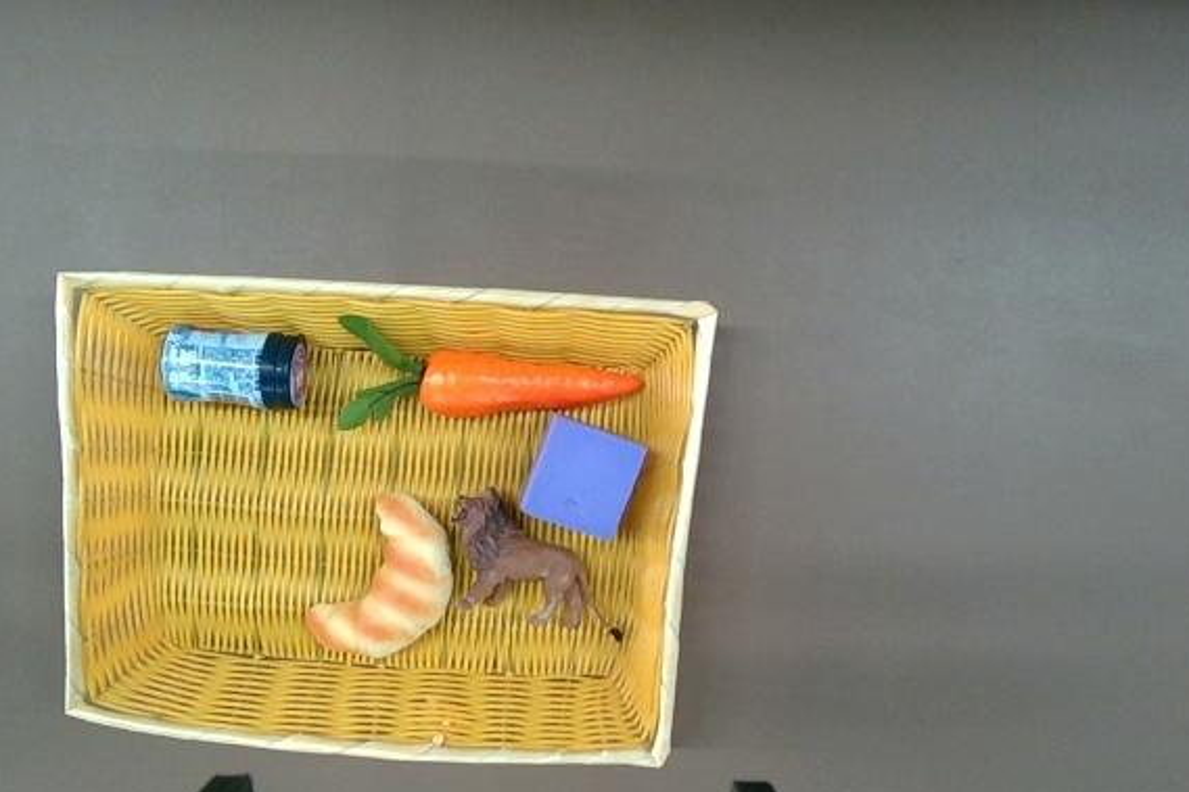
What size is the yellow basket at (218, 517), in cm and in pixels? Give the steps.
True span ~ 38.3 cm
Edge pixels: (66, 505), (685, 536)
Span in the image = sqrt((685 - 66)**2 + (536 - 505)**2) = 620 px
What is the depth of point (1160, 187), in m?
0.530
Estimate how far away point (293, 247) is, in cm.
53.5
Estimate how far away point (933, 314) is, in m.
0.541
